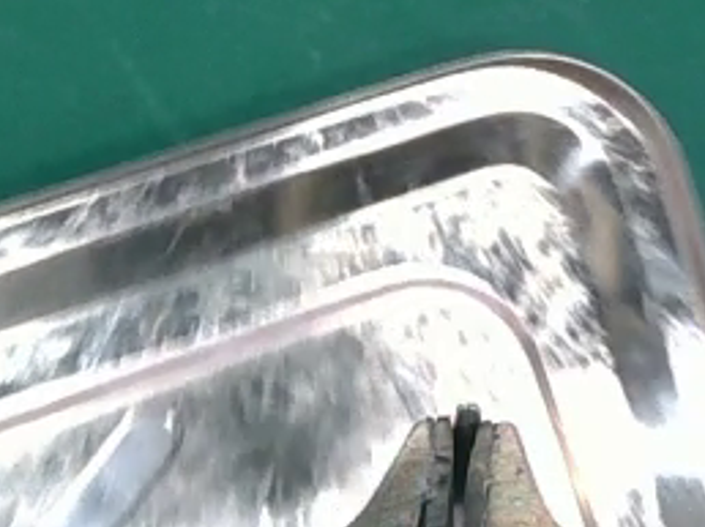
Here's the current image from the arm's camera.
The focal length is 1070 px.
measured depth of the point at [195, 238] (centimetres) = 20.1
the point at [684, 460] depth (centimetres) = 21.2
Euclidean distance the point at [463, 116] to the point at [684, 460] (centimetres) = 8.4
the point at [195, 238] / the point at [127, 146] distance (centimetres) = 2.0
